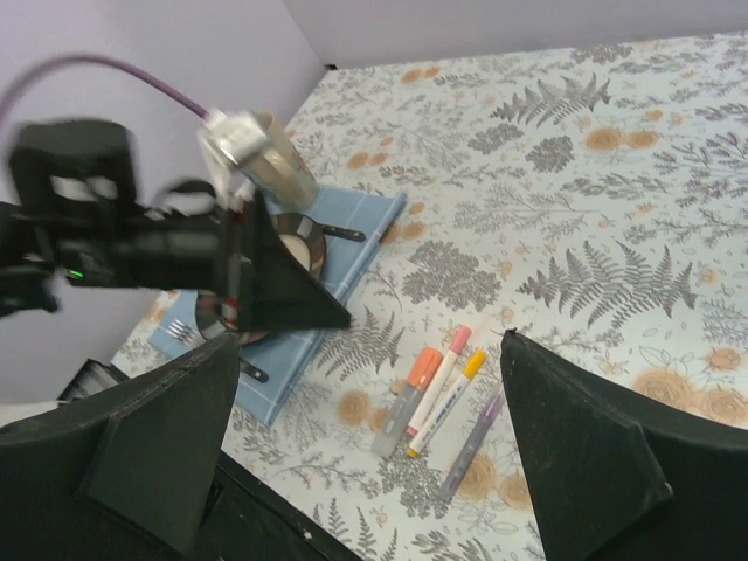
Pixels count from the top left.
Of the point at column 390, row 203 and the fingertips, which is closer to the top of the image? the point at column 390, row 203
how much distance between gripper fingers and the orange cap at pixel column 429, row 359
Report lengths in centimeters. 33.0
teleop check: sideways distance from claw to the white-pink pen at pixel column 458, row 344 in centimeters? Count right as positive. 8.7
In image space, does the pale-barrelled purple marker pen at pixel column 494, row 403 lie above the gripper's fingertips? no
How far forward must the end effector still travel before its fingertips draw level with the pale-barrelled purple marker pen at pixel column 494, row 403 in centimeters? 10.8
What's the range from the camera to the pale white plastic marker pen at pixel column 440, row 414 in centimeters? 44.2
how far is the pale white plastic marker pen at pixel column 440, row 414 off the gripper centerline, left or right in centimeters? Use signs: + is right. 6.4
